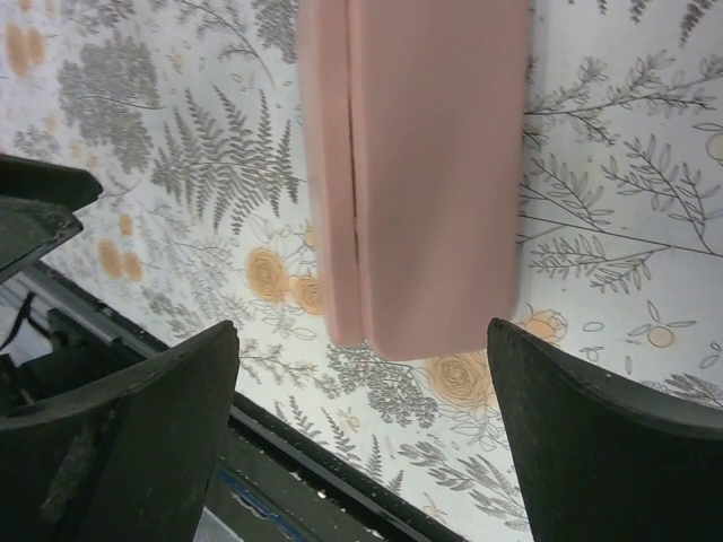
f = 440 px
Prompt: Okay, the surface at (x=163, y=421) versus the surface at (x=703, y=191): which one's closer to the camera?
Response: The surface at (x=163, y=421)

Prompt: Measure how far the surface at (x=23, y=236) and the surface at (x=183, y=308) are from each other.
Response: Roughly 20.8 cm

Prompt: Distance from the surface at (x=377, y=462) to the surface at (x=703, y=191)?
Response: Roughly 23.6 cm

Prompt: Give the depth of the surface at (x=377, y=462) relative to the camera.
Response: Roughly 29.5 cm

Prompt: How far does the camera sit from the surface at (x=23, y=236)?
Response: Roughly 17.5 cm

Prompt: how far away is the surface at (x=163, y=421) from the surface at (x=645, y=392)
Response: Roughly 9.8 cm

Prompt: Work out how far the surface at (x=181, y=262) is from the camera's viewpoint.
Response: Roughly 36.1 cm

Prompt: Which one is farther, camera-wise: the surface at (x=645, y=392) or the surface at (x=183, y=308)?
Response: The surface at (x=183, y=308)

